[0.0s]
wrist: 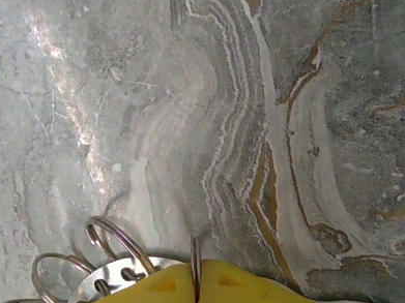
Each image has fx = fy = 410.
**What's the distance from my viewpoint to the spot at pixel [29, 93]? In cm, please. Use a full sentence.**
The range from the camera to the spot at pixel [29, 93] is 10.6 centimetres.

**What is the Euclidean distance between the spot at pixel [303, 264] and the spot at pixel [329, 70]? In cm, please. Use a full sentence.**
The straight-line distance between the spot at pixel [303, 264] and the spot at pixel [329, 70] is 4.8 centimetres.

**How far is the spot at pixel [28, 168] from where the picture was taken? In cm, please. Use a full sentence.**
The picture puts the spot at pixel [28, 168] at a depth of 11.1 centimetres.

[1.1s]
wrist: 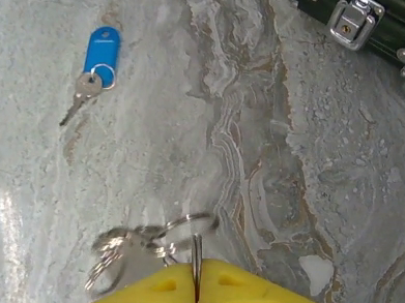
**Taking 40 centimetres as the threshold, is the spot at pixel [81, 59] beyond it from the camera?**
No.

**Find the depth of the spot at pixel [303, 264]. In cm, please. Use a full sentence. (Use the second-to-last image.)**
Measured from the camera, the spot at pixel [303, 264] is 10.3 centimetres away.

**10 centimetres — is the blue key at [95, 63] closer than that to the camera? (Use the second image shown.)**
No.

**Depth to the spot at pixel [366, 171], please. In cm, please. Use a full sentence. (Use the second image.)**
From where the picture was taken, the spot at pixel [366, 171] is about 25.0 centimetres away.

